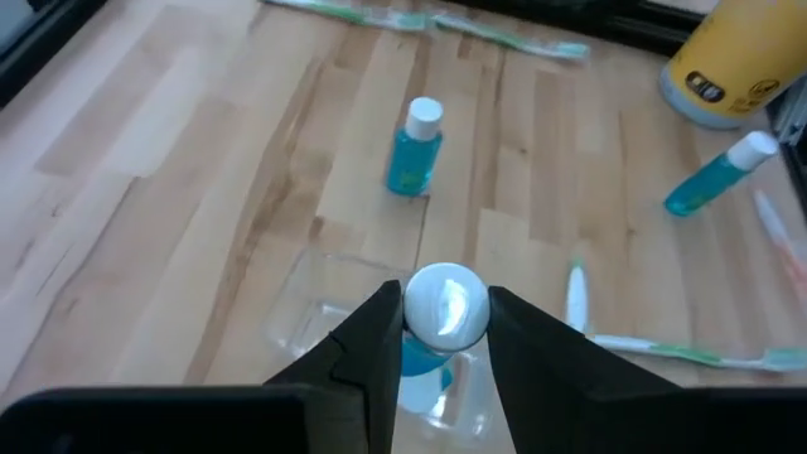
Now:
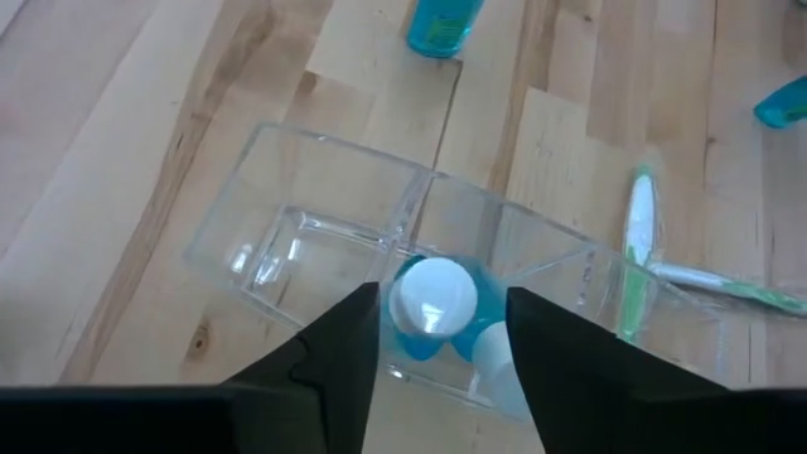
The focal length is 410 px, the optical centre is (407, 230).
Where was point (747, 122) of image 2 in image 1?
[658, 214]
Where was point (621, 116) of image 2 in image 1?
[555, 222]
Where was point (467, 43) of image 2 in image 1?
[431, 182]
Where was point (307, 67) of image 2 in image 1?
[316, 214]
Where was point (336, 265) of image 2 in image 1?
hidden
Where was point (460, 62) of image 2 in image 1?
[427, 196]
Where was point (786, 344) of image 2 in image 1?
hidden
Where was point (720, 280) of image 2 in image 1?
[648, 344]
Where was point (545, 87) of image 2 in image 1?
[493, 207]
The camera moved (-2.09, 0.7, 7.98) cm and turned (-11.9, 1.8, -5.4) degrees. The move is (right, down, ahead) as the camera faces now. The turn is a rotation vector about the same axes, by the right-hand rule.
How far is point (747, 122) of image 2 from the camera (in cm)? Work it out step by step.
In image 1: (658, 214)
Lens distortion: small
Corrected for the turn = (658, 214) rotated by (11.9, -1.8, 5.4) degrees = (651, 152)
Disparity in x = 651 - 747 = -96 px
Pixels from centre = 651 - 407 = 244 px
Depth = (focal length × move right - pixels from centre × move ahead) / disparity = (410 × (-2.09) - 244 × 7.98) / (-96) = (-856.9 - 1947.12) / (-96) = -2804.02 / (-96) = 29.2 cm
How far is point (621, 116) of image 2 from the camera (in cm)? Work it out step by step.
In image 1: (555, 222)
Lens distortion: small
Corrected for the turn = (555, 222) rotated by (11.9, -1.8, 5.4) degrees = (548, 150)
Disparity in x = 548 - 621 = -73 px
Pixels from centre = 548 - 407 = 141 px
Depth = (focal length × move right - pixels from centre × move ahead) / disparity = (410 × (-2.09) - 141 × 7.98) / (-73) = (-856.9 - 1125.18) / (-73) = -1982.08 / (-73) = 27.2 cm
